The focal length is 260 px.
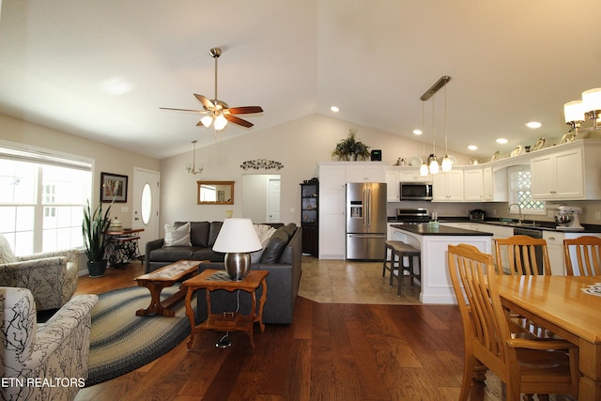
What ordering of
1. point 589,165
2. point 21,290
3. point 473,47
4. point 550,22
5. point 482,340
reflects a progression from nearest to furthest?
point 21,290 → point 482,340 → point 550,22 → point 473,47 → point 589,165

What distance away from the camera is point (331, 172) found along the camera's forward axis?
584 centimetres

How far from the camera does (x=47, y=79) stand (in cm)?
287

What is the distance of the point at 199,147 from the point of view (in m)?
6.83

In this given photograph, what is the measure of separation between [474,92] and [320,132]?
360 cm

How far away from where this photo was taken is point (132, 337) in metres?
2.33

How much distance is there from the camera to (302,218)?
6422 mm

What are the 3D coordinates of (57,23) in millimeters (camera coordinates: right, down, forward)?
(-2087, -1526, 2246)

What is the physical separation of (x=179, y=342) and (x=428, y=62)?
4143 mm

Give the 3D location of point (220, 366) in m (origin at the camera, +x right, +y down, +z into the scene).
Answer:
(-0.60, 1.24, 1.95)

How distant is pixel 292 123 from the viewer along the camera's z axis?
6.77 m

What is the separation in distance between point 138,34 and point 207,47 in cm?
72

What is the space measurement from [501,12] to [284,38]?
230 cm

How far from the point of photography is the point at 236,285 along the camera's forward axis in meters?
2.17

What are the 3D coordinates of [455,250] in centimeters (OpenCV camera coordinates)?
(91, 29, 153)

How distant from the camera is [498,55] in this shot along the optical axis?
2.87 meters

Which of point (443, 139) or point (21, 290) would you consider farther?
point (443, 139)

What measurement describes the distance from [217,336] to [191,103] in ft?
11.5

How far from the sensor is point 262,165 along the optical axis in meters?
6.74

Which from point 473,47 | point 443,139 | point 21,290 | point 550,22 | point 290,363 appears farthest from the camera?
point 443,139

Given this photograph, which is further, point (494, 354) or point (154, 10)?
point (154, 10)

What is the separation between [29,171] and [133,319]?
3.00 metres
